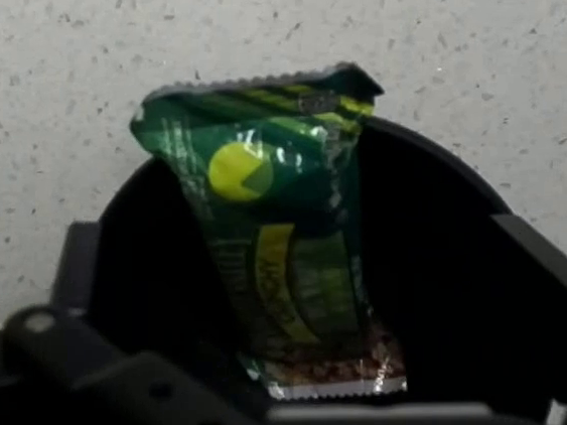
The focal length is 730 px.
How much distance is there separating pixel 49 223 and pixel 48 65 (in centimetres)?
5.6

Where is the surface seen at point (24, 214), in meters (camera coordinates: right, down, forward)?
(-0.093, 0.001, 0.255)

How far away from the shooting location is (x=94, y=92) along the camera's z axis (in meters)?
0.246

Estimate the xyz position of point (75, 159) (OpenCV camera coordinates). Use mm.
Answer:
(-73, -18, 250)

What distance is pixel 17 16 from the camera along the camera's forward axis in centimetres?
24.2

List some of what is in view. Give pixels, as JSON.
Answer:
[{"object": "black bowl", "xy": [430, 218]}, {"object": "green packet", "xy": [285, 196]}]

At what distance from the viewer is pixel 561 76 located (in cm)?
23.9

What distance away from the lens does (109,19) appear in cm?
24.1

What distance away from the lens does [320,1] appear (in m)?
0.237

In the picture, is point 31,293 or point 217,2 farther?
point 31,293

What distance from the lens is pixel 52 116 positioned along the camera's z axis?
248 mm

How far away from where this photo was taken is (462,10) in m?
0.236

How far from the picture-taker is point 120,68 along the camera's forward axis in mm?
244

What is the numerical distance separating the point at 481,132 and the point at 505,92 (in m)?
0.014

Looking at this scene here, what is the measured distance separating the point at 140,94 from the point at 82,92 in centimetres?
2.1

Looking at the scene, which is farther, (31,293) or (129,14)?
(31,293)
